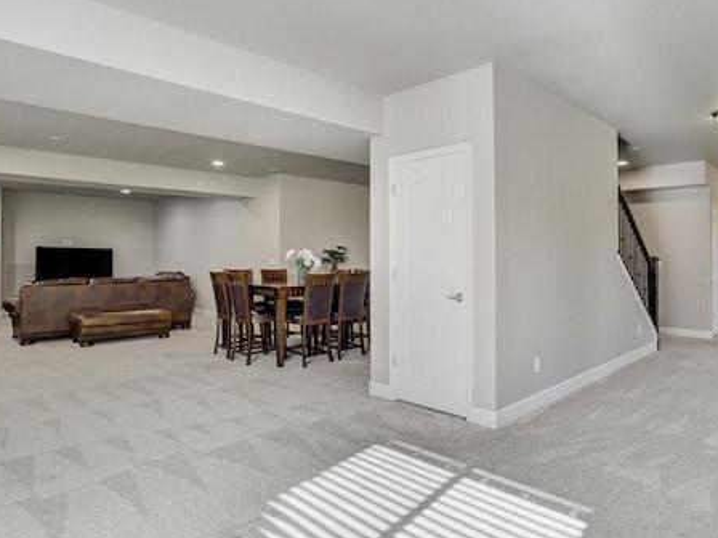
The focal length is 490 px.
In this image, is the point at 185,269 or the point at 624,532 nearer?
the point at 624,532

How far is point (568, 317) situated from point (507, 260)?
1148 mm

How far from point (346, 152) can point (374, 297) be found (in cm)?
162

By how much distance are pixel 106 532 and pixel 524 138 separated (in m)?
3.64

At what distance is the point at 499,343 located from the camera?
3601mm

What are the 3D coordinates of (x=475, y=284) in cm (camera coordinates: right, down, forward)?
(90, 11, 368)

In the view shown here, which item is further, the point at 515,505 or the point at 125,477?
the point at 125,477

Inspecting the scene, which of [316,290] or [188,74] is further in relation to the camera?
[316,290]

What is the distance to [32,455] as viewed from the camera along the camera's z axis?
3.39 metres

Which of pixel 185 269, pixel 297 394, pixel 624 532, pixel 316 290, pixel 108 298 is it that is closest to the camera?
pixel 624 532

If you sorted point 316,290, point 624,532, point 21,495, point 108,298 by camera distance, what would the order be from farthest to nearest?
1. point 108,298
2. point 316,290
3. point 21,495
4. point 624,532

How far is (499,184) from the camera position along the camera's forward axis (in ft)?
11.8

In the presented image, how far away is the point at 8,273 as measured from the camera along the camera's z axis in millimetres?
11011

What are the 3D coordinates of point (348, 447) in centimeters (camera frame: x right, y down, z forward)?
(-5, 117, 332)

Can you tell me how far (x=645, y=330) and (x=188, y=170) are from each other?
7.46 metres

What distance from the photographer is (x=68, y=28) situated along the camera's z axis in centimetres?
283

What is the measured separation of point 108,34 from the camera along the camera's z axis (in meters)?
2.96

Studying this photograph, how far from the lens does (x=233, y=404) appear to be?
4351 mm

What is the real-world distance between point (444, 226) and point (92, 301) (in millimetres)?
6151

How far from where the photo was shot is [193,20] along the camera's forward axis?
308 centimetres

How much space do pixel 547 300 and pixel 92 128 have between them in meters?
5.30

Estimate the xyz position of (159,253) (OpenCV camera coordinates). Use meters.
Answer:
(-4.73, -0.39, 12.56)

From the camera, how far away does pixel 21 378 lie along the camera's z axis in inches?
217
